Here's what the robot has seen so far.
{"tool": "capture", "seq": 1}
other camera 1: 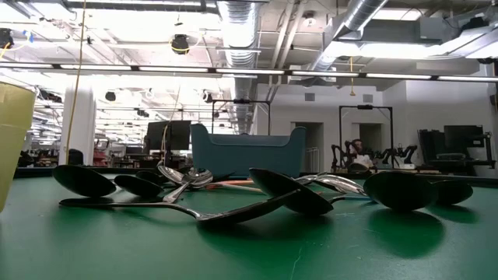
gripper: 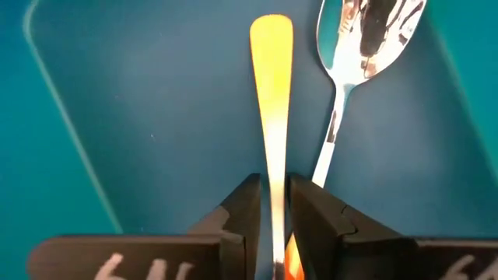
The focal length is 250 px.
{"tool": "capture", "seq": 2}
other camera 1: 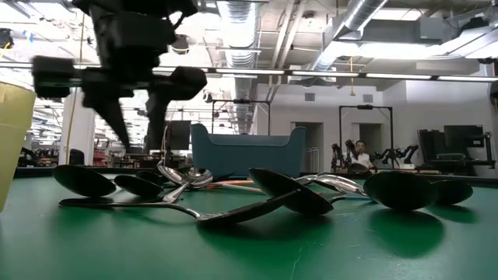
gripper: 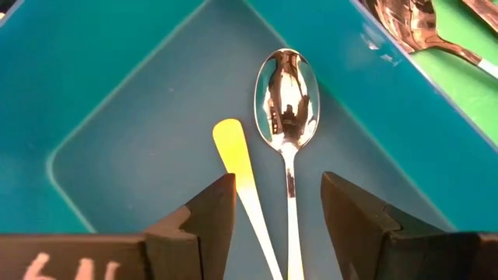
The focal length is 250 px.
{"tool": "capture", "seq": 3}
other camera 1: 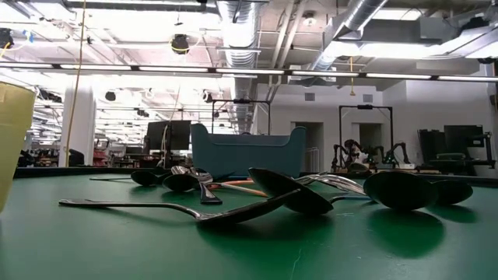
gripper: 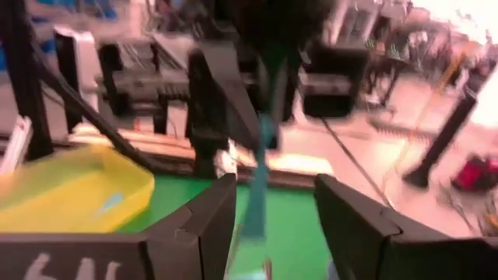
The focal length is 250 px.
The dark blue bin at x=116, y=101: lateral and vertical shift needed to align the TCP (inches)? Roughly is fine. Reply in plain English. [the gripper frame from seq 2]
4 inches left and 1 inch up in the gripper's own frame.
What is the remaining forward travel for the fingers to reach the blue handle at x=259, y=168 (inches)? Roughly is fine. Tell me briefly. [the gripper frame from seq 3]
1 inch more.
